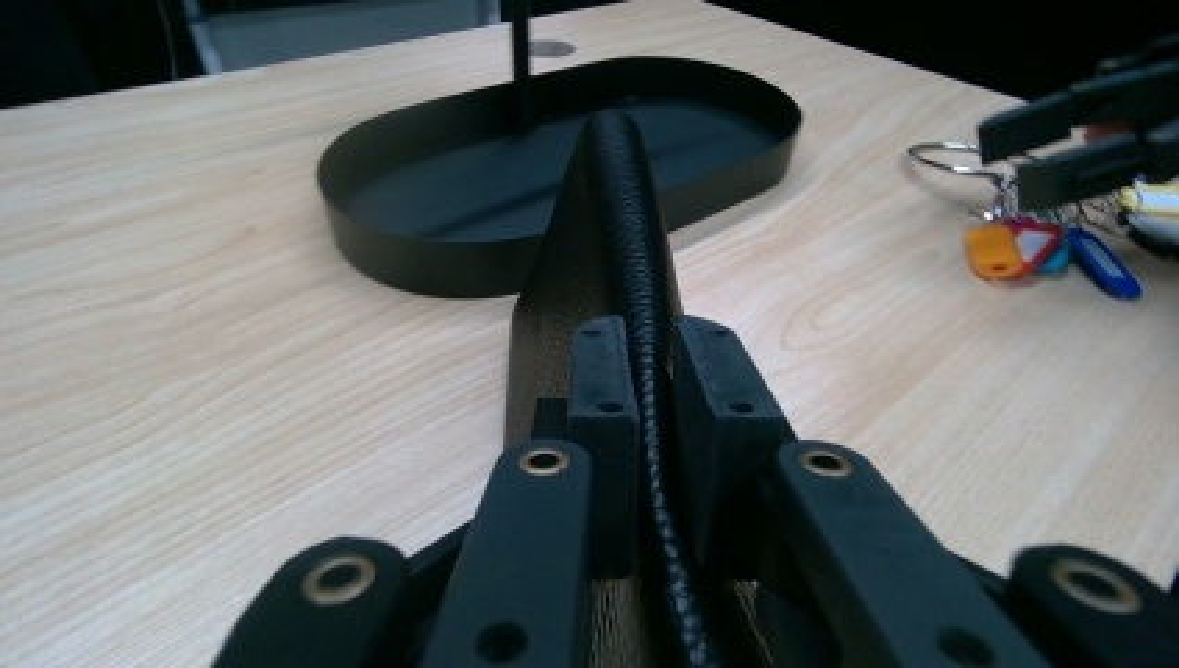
1. 0.01 m of clearance, enough for the orange tag at pixel (994, 249)? (yes/no)
No.
2. How far is the orange tag at pixel (994, 249) from where the picture was taken? [m] Roughly is fine. Digits only.
0.31
